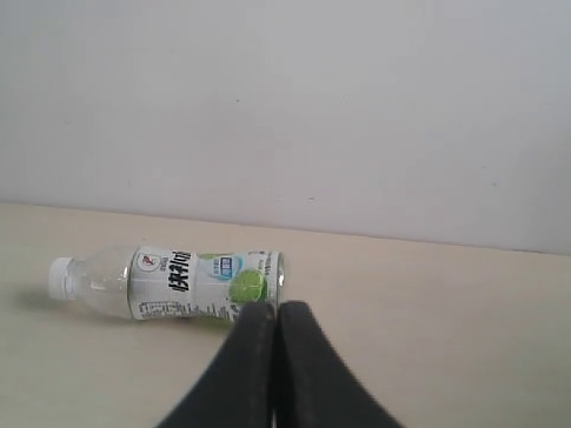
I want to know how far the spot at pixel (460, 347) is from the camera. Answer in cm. 52
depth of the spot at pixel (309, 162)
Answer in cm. 70
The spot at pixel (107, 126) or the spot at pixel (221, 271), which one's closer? spot at pixel (221, 271)
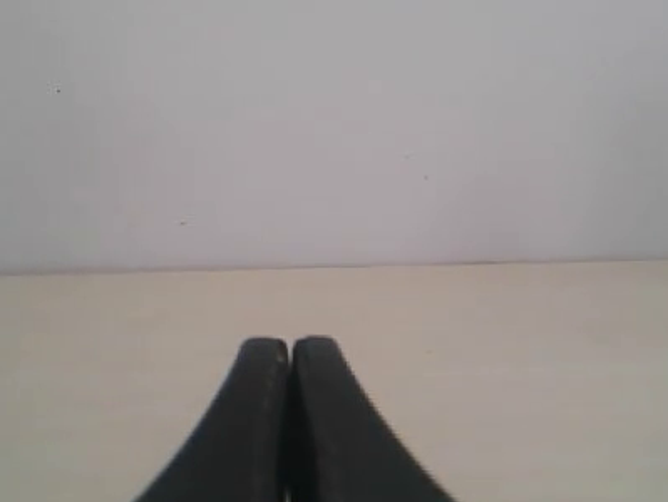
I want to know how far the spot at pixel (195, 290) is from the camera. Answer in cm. 67
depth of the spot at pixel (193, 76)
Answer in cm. 64
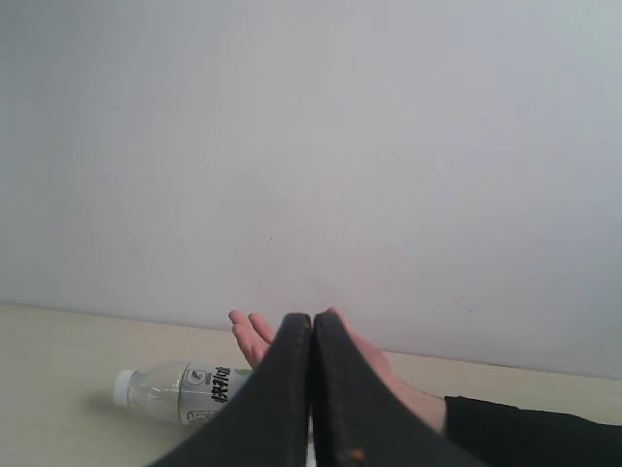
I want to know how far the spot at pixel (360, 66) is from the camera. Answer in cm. 64
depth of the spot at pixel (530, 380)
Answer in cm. 67
